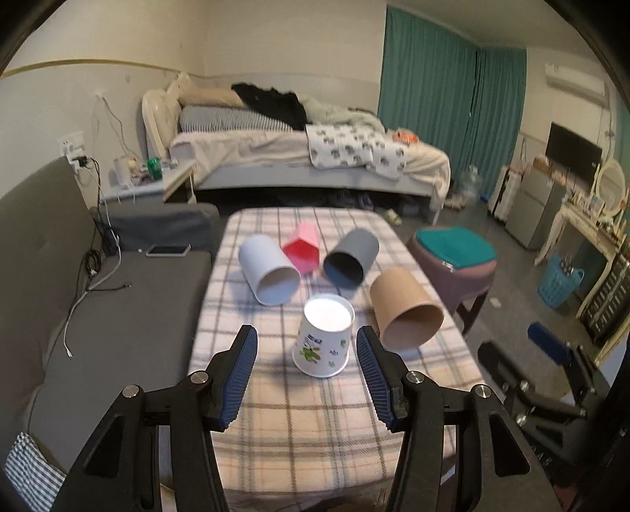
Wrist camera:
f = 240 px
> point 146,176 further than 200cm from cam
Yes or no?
no
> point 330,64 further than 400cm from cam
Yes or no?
no
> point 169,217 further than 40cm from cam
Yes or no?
yes
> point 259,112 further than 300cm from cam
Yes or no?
no
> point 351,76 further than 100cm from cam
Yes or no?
yes
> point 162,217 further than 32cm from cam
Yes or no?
yes
